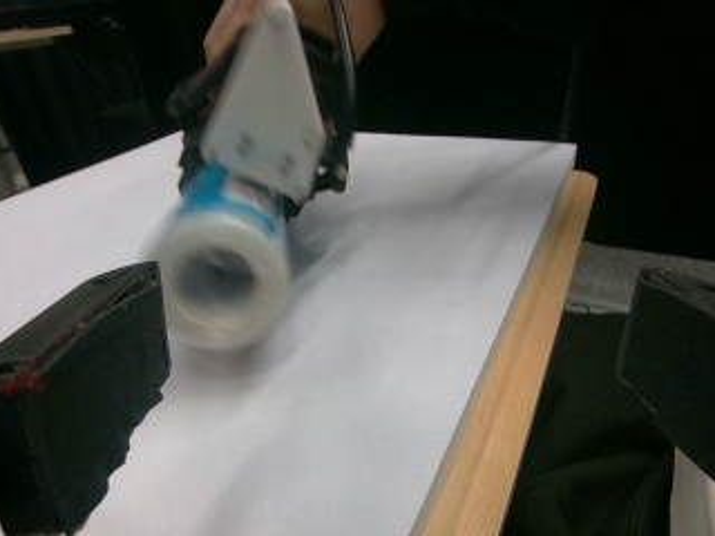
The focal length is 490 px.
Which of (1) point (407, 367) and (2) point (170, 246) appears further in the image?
(1) point (407, 367)

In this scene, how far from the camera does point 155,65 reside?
143.5cm

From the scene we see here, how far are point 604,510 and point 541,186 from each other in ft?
0.86

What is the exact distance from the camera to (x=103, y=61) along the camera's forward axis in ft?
4.92

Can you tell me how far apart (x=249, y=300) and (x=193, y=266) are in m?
0.03

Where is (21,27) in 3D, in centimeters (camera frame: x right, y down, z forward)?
(-85.0, -60.8, 120.1)

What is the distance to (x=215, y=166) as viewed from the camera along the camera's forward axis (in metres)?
0.23

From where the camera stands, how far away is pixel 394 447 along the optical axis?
0.20m

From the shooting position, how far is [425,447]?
0.647 feet

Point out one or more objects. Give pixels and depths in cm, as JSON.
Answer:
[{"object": "tube", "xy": [226, 262], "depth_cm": 20.3}]

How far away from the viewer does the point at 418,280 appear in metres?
0.30

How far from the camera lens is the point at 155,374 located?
0.09 m

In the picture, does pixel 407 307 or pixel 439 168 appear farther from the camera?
pixel 439 168

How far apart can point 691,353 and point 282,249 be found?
158 mm

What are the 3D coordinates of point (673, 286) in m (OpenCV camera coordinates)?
(0.055, 0.003, 0.085)

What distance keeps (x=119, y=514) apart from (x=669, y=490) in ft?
0.74

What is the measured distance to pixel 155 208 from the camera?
0.44 meters

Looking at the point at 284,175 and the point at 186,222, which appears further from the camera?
the point at 284,175
